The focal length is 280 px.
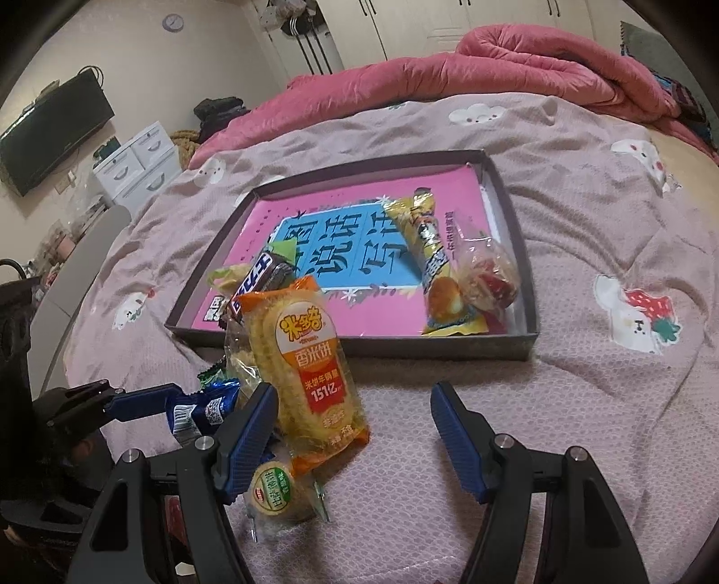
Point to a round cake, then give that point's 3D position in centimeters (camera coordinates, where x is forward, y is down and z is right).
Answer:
(274,489), at (12.1, 9.4, -4.4)

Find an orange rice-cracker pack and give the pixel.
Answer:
[305, 368]

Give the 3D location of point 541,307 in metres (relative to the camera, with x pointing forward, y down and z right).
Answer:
(0.154, -0.004, 0.123)

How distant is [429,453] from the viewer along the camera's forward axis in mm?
130

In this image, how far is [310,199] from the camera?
0.317 m

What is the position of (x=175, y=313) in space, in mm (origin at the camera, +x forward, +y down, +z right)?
(232, 0, -180)

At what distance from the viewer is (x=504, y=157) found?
247 mm

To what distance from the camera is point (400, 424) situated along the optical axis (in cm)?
14.7

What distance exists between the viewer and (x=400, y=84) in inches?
19.44

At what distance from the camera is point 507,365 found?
142 millimetres

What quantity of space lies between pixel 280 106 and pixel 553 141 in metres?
0.717

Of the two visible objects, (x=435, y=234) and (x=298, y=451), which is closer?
(x=298, y=451)

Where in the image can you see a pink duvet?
(494,63)

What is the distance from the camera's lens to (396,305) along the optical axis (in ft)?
0.632

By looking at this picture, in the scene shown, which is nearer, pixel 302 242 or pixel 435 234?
pixel 435 234

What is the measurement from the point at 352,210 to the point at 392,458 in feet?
0.768

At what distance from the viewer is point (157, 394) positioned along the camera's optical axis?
0.139 m

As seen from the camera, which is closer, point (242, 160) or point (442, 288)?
point (442, 288)

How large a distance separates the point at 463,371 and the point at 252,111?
3.570 ft

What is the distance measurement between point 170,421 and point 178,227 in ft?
1.333
